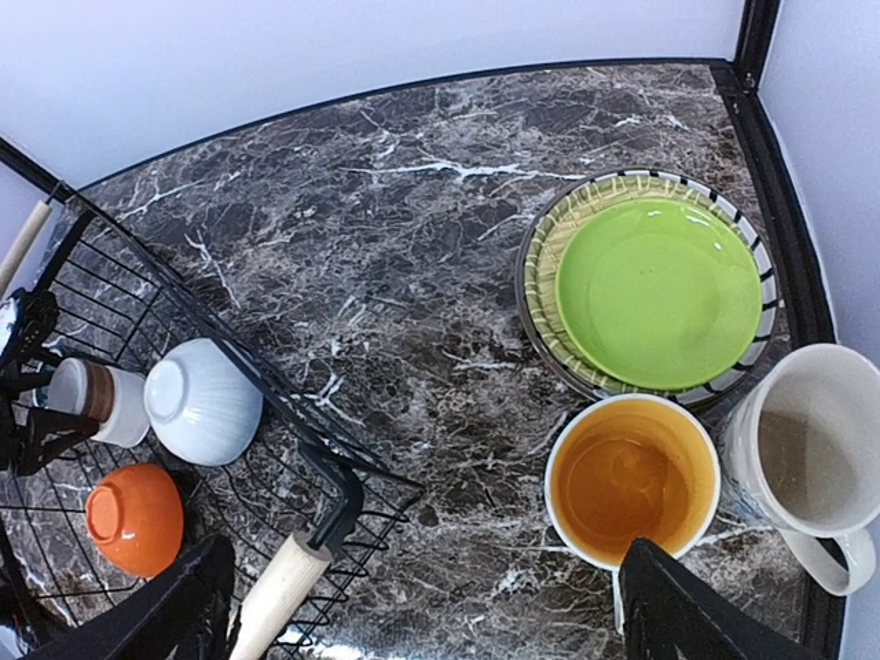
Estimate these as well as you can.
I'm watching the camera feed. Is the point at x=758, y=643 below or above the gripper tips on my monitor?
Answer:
Below
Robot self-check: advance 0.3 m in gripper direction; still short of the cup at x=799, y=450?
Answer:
No
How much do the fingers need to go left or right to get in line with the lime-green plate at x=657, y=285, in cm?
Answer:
Right by 16.3 cm
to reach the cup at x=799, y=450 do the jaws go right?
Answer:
Yes
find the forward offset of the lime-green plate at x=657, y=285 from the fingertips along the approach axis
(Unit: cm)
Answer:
23.0 cm
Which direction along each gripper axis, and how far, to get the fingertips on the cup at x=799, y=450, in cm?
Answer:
Right by 24.6 cm, down by 8.7 cm and forward by 12.0 cm
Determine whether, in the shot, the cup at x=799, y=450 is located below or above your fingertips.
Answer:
Above
